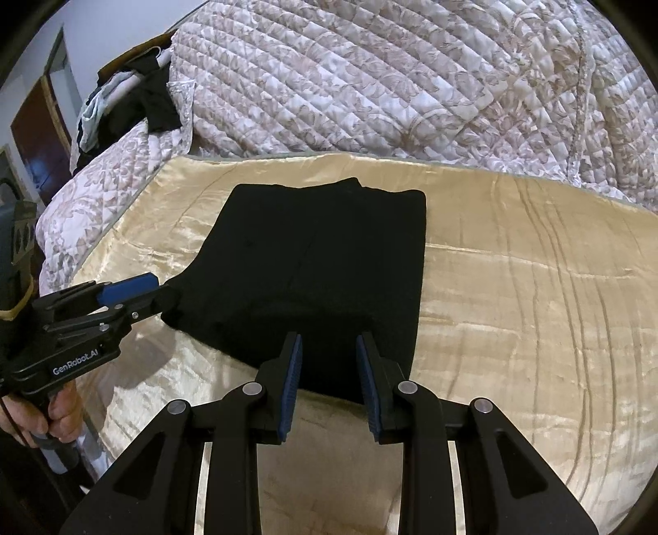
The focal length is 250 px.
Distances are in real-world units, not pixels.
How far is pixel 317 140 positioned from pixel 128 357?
0.415 m

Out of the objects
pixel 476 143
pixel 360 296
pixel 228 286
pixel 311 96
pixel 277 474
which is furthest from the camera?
pixel 311 96

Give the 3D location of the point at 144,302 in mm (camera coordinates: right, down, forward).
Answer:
(-124, 18, 139)

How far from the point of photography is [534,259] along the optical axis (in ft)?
0.552

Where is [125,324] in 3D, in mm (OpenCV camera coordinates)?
(-125, 30, 118)

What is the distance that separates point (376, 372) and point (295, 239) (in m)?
0.142

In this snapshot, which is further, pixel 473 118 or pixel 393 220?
pixel 473 118

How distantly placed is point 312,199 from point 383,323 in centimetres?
13.9

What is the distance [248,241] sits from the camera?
8.52 inches

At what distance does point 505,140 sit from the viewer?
0.912ft

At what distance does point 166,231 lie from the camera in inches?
12.84

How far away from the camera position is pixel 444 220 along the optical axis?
22.5 centimetres

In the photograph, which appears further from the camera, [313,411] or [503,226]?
[503,226]

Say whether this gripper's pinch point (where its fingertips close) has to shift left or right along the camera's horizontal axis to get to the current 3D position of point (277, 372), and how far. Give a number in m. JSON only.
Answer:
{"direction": "left", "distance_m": 0.020}

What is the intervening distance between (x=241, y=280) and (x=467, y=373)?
175mm

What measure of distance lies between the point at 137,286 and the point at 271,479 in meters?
0.176

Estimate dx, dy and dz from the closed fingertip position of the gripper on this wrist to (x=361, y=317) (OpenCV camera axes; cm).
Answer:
(2.0, -1.0, 2.5)

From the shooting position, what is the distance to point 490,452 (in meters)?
0.045

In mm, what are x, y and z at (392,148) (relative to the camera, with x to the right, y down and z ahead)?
(102, -199, 351)

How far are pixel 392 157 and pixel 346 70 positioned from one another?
0.562ft

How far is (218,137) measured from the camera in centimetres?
44.5

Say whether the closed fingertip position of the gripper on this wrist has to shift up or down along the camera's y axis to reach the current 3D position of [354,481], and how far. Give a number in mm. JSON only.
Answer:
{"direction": "down", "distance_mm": 75}

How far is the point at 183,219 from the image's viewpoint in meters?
0.333

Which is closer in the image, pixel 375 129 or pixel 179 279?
pixel 179 279

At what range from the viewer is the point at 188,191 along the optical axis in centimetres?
38.3

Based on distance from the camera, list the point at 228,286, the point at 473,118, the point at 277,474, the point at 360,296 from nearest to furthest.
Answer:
the point at 277,474 < the point at 360,296 < the point at 228,286 < the point at 473,118

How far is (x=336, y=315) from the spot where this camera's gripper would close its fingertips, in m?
0.031
